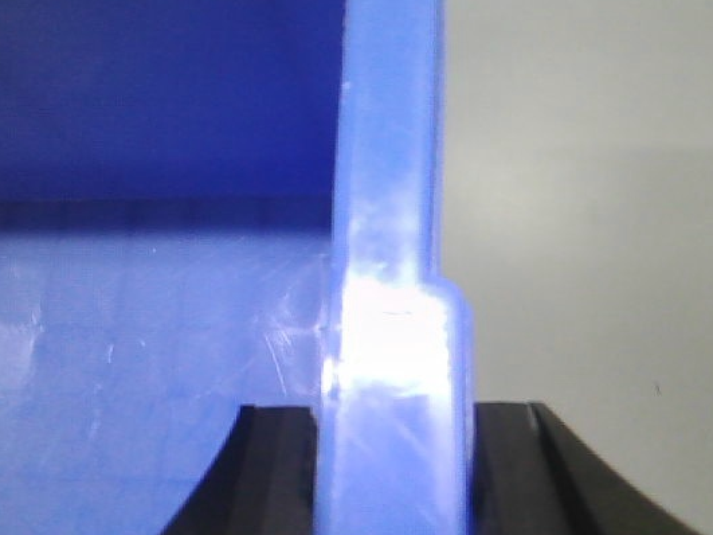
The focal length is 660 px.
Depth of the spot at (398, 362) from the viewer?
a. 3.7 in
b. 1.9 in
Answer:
a.
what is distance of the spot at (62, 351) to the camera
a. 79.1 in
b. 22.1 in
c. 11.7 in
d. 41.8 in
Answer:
c.
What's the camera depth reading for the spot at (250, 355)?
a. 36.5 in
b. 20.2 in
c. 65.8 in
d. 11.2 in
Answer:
d.
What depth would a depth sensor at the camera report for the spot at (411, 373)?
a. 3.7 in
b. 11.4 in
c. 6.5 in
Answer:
a.
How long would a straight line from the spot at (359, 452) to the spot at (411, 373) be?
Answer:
0.5 in
